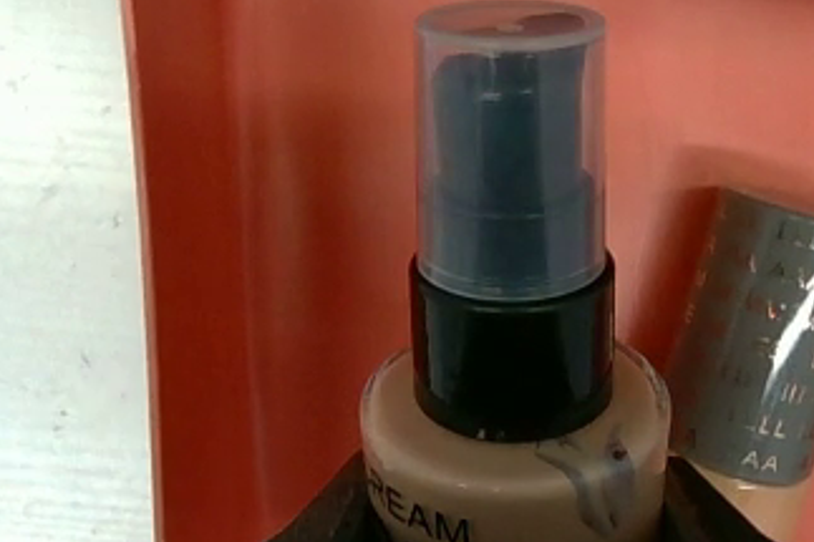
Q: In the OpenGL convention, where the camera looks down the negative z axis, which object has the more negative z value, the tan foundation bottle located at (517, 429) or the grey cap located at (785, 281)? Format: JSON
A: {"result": "the grey cap"}
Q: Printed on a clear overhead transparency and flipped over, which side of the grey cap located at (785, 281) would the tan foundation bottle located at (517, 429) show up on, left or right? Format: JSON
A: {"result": "right"}
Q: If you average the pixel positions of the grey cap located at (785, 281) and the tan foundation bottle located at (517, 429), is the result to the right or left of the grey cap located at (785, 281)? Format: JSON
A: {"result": "left"}
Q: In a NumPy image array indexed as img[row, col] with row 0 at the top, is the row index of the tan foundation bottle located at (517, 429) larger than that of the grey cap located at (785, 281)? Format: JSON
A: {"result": "yes"}
